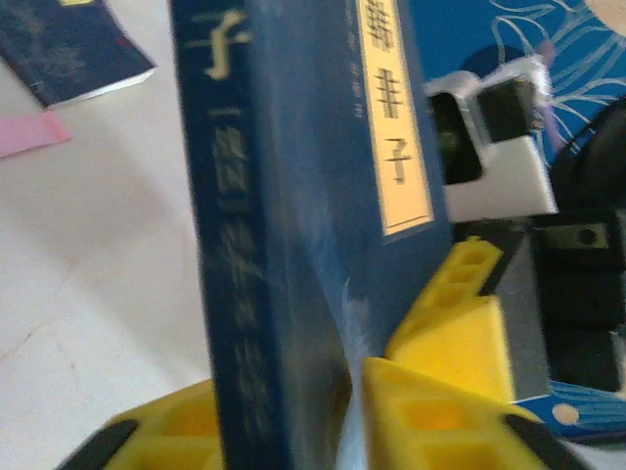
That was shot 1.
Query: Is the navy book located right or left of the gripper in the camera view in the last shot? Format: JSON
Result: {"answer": "left"}
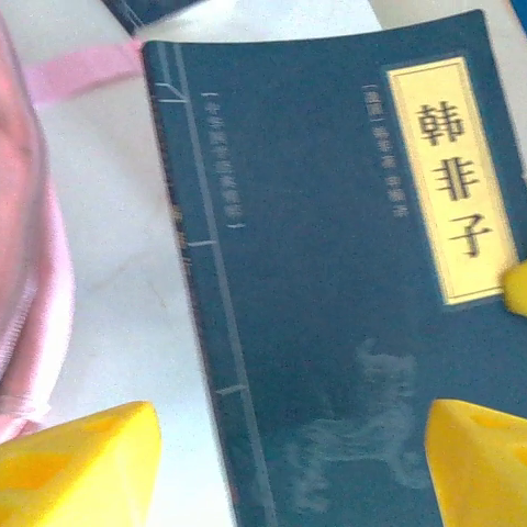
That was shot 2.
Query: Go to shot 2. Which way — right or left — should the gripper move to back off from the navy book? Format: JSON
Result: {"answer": "left"}
